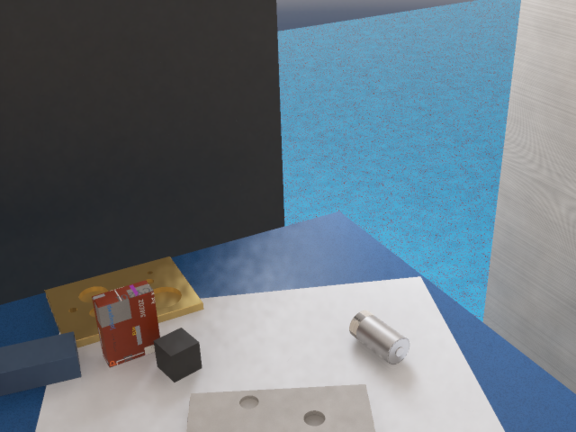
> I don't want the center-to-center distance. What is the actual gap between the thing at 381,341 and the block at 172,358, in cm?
13 cm
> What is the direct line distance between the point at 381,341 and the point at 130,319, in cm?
21 cm
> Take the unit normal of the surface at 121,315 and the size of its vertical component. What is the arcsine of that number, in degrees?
0°
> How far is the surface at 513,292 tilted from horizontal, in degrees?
90°
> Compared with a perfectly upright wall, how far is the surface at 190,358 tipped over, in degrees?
0°
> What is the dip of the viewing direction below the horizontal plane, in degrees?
28°
